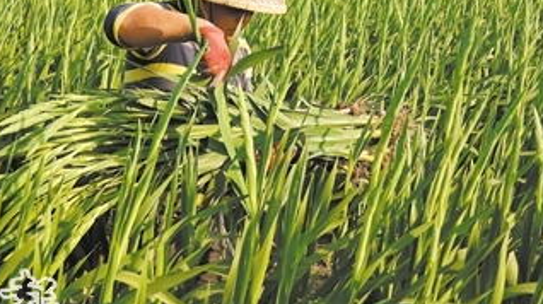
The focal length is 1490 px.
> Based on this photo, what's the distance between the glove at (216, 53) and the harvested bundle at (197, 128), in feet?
around 0.9ft
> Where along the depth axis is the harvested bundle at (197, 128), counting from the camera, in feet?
around 15.1ft
